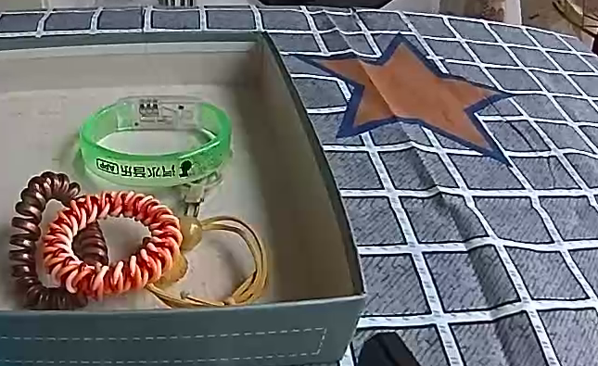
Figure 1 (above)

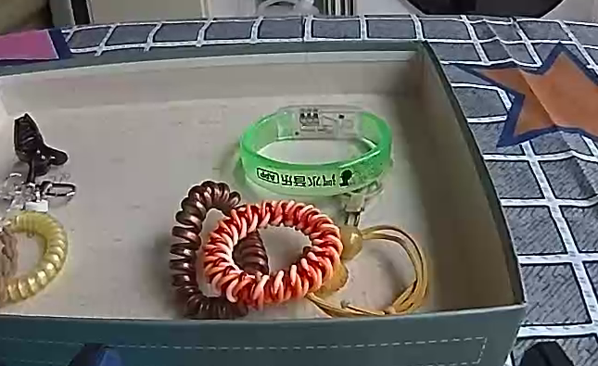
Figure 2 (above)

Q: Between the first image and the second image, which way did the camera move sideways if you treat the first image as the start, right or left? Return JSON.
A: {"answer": "left"}
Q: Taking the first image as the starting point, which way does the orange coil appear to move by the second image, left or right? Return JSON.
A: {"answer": "right"}
